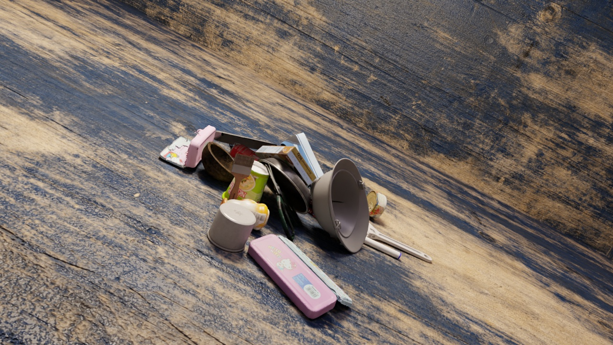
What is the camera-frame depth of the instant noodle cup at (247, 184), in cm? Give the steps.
Opposite edges: (255, 160), (240, 199)
True span parallel to the image plane: about 10.3 cm
Span in the image = sqrt((255 - 240)^2 + (199 - 160)^2) = 42 px
Focal length: about 440 px
Distance = focal length * true span / span in the image = 440 * 10.3 / 42 = 107.9 cm
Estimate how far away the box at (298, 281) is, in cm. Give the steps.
Opposite edges: (258, 238), (330, 309)
True span parallel to the image plane: about 20.8 cm
Span in the image = sqrt((330 - 258)^2 + (309 - 238)^2) = 101 px
Distance = focal length * true span / span in the image = 440 * 20.8 / 101 = 90.6 cm
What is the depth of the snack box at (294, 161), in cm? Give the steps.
Opposite edges: (262, 145), (316, 179)
True span parallel to the image plane: about 16.9 cm
Span in the image = sqrt((316 - 262)^2 + (179 - 145)^2) = 64 px
Distance = focal length * true span / span in the image = 440 * 16.9 / 64 = 116.2 cm
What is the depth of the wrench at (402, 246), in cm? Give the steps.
Opposite edges: (368, 227), (431, 262)
True span parallel to the image plane: about 22.0 cm
Span in the image = sqrt((431 - 368)^2 + (262 - 227)^2) = 72 px
Distance = focal length * true span / span in the image = 440 * 22.0 / 72 = 134.4 cm
